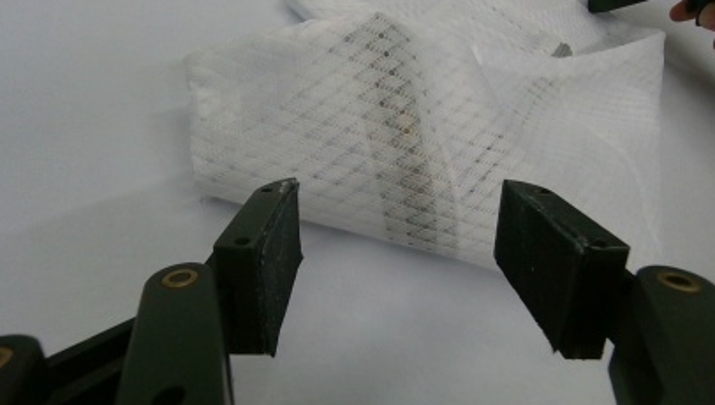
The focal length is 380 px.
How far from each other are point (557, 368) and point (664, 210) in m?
0.145

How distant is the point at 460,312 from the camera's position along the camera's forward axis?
157 millimetres

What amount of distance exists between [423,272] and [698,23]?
304 mm

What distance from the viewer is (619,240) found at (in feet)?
0.237

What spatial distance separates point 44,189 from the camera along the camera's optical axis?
0.127m

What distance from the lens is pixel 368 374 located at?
0.136 metres

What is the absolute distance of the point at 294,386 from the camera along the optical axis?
128 millimetres

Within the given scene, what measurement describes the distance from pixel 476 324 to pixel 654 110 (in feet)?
0.748

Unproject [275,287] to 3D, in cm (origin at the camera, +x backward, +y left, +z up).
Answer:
(-8.1, 1.7, -1.8)

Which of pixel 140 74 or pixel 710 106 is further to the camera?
pixel 710 106

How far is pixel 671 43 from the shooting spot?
325 millimetres

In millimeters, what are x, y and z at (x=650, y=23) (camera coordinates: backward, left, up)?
(-327, -255, 155)

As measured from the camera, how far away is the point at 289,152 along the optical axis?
6.08 inches

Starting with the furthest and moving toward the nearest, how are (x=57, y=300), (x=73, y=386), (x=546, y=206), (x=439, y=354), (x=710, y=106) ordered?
(x=710, y=106) > (x=439, y=354) > (x=57, y=300) > (x=546, y=206) > (x=73, y=386)

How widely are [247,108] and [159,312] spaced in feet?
0.366

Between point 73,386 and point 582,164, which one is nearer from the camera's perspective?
point 73,386

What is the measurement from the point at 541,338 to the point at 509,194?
0.332 feet

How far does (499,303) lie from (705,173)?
0.220 metres

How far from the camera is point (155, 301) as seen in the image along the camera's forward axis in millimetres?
64

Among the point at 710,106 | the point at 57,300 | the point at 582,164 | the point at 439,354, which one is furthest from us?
the point at 710,106

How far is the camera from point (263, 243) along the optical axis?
0.244ft

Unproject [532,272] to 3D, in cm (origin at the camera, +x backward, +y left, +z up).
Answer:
(-8.7, -4.0, -1.6)

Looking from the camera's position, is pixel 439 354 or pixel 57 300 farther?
pixel 439 354
